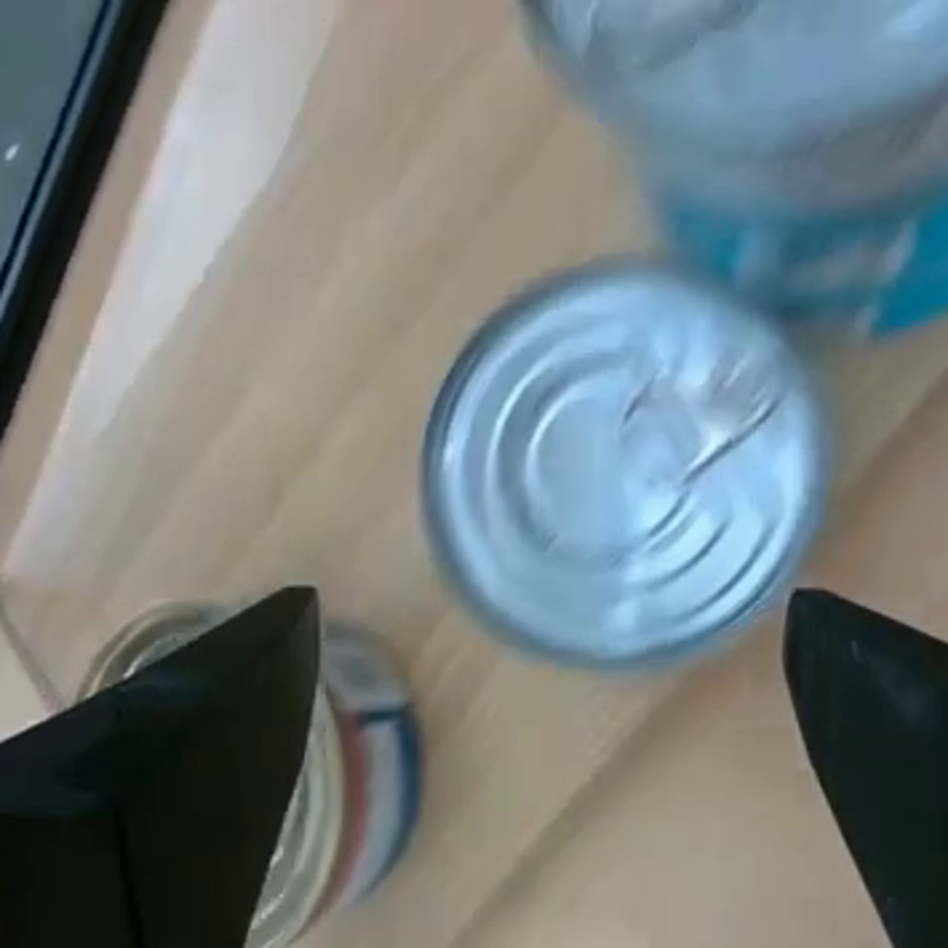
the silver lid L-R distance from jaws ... Right by 2 centimetres.
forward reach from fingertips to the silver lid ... 6 centimetres.
